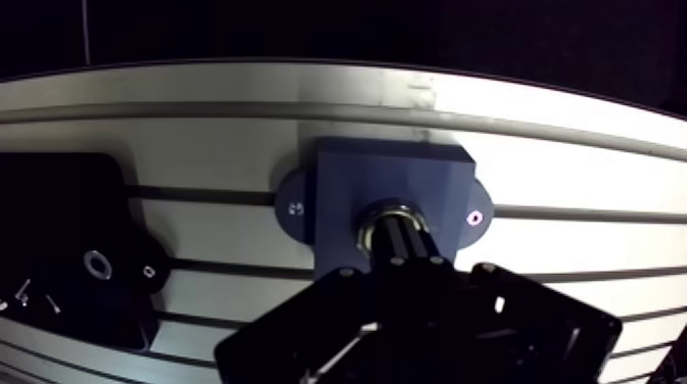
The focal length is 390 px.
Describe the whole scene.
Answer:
A black gripper is positioned over a dark blue block with rounded side tabs, resting on a light surface with long dark slots. To the left is a black tray holding a metal ring and a few small metal parts. The background beyond the surface is very dark.
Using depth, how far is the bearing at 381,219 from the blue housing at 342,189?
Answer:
I'd say 2.3 cm.
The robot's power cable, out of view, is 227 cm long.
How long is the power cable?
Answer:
227 cm
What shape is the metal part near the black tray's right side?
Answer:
It is ring-shaped.
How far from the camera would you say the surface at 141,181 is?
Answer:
About 21.1 cm.
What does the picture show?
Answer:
A black gripper reaches over a dark blue block with a metal ring in it, on a pale slotted surface.
